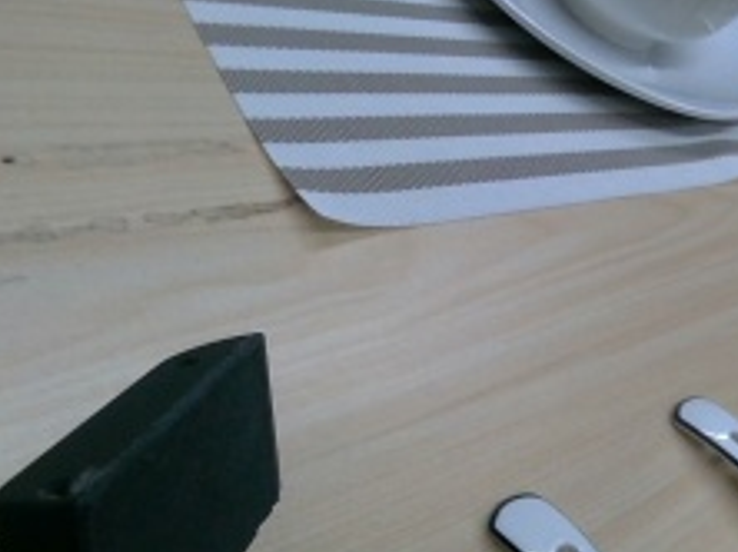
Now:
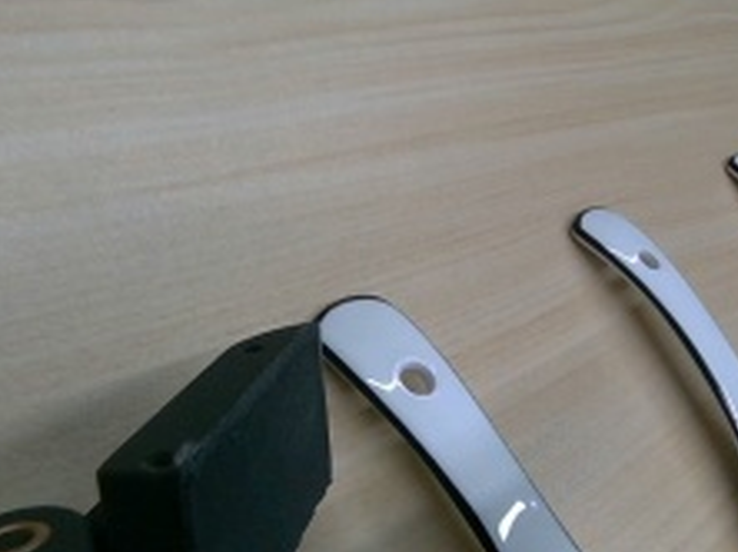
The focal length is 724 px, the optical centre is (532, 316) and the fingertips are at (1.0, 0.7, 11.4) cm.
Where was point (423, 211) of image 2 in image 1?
[558, 421]
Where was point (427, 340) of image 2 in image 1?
[571, 523]
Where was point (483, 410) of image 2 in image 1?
out of view
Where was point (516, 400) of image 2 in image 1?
out of view
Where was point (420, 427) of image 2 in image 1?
out of view
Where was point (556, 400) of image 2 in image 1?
out of view
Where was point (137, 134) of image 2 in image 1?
[366, 396]
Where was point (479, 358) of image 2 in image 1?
[611, 533]
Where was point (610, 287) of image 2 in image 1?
[710, 463]
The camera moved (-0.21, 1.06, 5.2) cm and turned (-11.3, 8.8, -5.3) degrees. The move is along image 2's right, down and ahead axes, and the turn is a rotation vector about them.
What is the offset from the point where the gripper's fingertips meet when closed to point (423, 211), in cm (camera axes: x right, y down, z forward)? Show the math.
Match in image 1: (558, 421)
Lens distortion: small
With the camera's turn undone = (558, 421) rotated by (11.3, -8.8, 5.3) degrees = (443, 274)
Parallax in y = 274 - 211 = 63 px
Pixels from centre = 274 - 316 = -42 px
Depth = (focal length × move down - pixels from centre × move ahead) / parallax = (724 × 1.06 - (-42) × 5.2) / 63 = (767.44 - (-218.4)) / 63 = 985.84 / 63 = 15.6 cm
Right of the camera = (x - centre x) × depth / focal length = (423 - 532) × 15.6 / 724 = -2.3 cm
Down from the camera = (y - centre y) × depth / focal length = (211 - 316) × 15.6 / 724 = -2.3 cm
From the fingertips = (right, down, depth) - fingertips = (-2.3, -2.3, 15.6) - (1.0, 0.7, 11.4) = (-3.3, -3.0, 4.2) cm
Between the fingers? no
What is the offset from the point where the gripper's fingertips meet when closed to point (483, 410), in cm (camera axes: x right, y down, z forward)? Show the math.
Match in image 1: out of view, so can't triangulate
Depth by eye ≈ 13.1 cm
Right of the camera = (x - centre x) × depth / focal length = (483 - 532) × 13.1 / 724 = -0.9 cm
Down from the camera = (y - centre y) × depth / focal length = (410 - 316) × 13.1 / 724 = 1.7 cm
From the fingertips = (right, down, depth) - fingertips = (-0.9, 1.7, 13.1) - (1.0, 0.7, 11.4) = (-1.9, 1.0, 1.7) cm
Between the fingers? maybe
